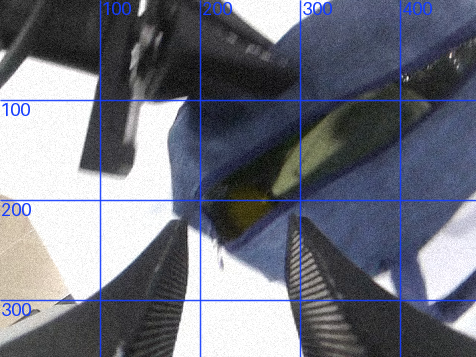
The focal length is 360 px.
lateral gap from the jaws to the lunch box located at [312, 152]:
0.040 m right
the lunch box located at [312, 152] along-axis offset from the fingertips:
0.070 m
